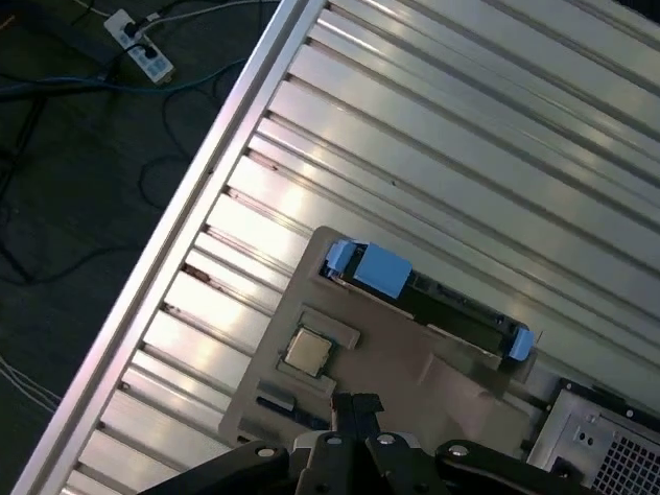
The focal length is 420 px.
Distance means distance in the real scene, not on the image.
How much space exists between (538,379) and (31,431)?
53.91 inches

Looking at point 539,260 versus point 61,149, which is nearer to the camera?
point 539,260

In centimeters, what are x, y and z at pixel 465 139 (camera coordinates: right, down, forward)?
(12.7, -10.1, 38.9)

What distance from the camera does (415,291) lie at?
0.731 feet

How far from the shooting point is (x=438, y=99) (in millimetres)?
390

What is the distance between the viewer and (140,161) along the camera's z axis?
1.204 m

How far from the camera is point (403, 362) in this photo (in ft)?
1.203

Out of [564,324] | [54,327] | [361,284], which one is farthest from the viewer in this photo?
[54,327]

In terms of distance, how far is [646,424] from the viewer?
0.277m

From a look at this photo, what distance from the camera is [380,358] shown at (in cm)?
36.6

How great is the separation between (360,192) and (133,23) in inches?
46.57

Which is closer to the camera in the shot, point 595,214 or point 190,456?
point 190,456

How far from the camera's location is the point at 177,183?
120.6 centimetres

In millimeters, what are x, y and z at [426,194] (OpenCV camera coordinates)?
(90, -49, 386)

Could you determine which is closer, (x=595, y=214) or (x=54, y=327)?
(x=595, y=214)

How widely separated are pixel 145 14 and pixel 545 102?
1.257 m

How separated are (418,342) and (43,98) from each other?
129.7 centimetres

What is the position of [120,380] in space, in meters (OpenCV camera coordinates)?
(-0.188, 0.120, 0.367)

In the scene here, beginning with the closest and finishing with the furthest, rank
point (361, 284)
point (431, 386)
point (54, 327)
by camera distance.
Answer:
point (361, 284)
point (431, 386)
point (54, 327)

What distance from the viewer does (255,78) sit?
38.3 centimetres

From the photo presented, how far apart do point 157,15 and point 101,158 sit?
457 millimetres

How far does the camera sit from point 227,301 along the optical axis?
1.222 feet

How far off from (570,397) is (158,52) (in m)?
1.314
